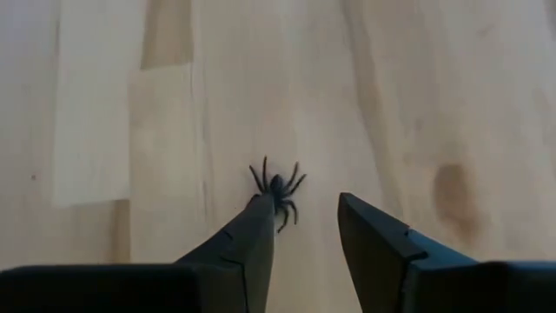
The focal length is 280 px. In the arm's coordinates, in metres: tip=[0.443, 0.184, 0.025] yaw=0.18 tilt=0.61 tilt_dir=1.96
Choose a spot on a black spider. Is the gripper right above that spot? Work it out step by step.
Black spider: at (281, 191)
Going straight down, the gripper lands at: (313, 208)
Offset right in the image ≈ -0.016 m
Offset up in the image ≈ 0.009 m
Image right, in the arm's axes = (cos(yaw), sin(yaw)) = (cos(0.18), sin(0.18)) = (0.984, 0.179)
Image up, in the arm's axes = (-sin(yaw), cos(yaw)) = (-0.179, 0.984)
Move = offset right × image right + offset up × image up = -0.016 × (0.984, 0.179) + 0.009 × (-0.179, 0.984) = (-0.017, 0.006) m
Target = tip + move = (0.443, 0.184) + (-0.017, 0.006) = (0.426, 0.190) m
Distance to move = √((-0.017)² + 0.006²) = 0.018 m
Lined up (within 0.02 m)? 0.018 < 0.02, so yes
